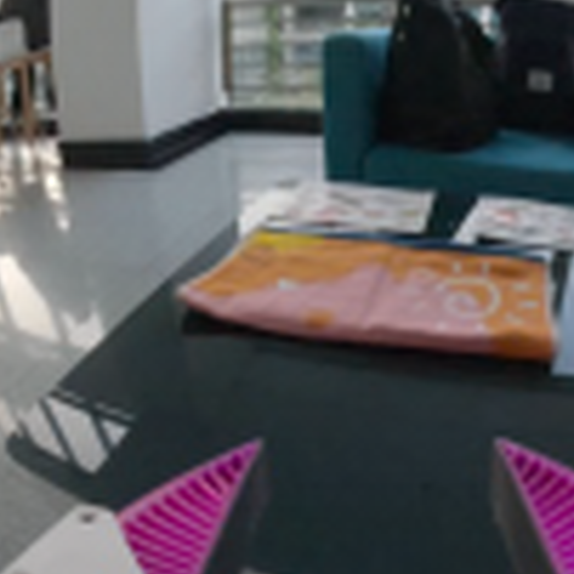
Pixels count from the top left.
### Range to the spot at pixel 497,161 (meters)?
Looks like 0.966 meters.

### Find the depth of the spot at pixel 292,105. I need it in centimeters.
Its depth is about 312.0 centimeters.

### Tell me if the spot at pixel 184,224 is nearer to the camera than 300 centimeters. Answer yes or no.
yes

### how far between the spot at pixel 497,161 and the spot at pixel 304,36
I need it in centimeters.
I get 244.0 centimeters.

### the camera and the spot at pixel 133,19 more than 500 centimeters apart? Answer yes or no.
no

